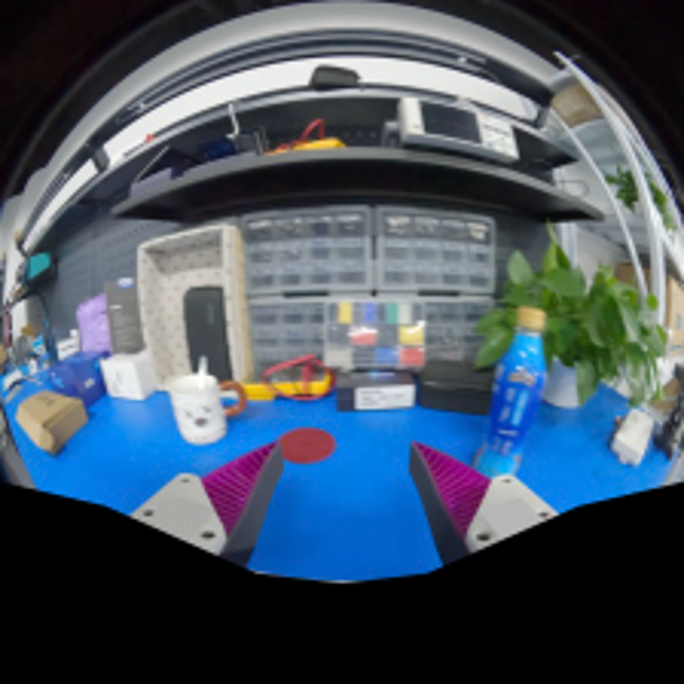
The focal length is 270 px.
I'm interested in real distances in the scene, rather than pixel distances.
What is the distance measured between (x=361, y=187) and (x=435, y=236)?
0.646ft

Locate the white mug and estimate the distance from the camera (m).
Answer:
(200,404), 0.336 m

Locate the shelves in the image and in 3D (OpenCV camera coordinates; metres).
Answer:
(337, 169), at (-0.011, -0.304, 0.404)

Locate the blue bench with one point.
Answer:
(352, 459)

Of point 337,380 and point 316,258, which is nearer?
point 337,380

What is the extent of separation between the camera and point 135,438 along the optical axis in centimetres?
33.8

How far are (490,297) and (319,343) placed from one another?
407 mm

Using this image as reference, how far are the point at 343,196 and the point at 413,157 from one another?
0.975ft

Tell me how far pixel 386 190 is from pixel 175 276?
0.54 meters

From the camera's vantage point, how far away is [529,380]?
0.20m

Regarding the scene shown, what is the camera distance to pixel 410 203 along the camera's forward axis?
1.986ft

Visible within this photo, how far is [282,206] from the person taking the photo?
0.61 meters

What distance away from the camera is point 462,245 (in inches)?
20.14

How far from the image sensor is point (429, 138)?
0.31 m

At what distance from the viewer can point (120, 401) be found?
0.45m

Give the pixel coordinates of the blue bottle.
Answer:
(517, 395)

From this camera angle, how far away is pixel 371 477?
1.001 feet

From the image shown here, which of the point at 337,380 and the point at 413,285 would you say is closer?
the point at 337,380

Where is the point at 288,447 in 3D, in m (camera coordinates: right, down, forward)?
(-0.081, 0.157, 0.366)

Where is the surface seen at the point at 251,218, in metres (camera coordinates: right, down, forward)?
(-0.198, -0.263, 0.508)

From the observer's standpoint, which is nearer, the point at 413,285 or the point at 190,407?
the point at 190,407
